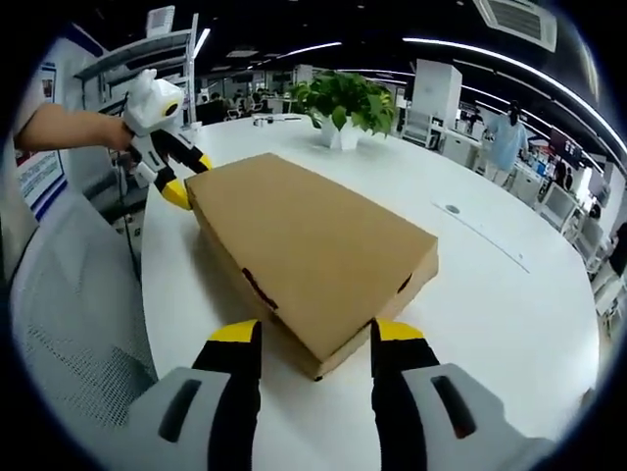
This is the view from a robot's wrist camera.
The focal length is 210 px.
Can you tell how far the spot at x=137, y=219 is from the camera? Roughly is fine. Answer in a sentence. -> The spot at x=137, y=219 has a depth from the camera of 1.54 m.
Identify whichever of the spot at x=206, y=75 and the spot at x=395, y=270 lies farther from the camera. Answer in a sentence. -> Of the spot at x=206, y=75 and the spot at x=395, y=270, the one farther from the camera is the spot at x=206, y=75.
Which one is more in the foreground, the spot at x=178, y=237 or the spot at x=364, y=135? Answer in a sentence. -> Of the two, the spot at x=178, y=237 and the spot at x=364, y=135, the one nearest the camera is the spot at x=178, y=237.
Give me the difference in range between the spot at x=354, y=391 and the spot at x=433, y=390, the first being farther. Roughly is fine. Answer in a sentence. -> The spot at x=354, y=391 is more remote from the camera than the spot at x=433, y=390 by 0.10 m.
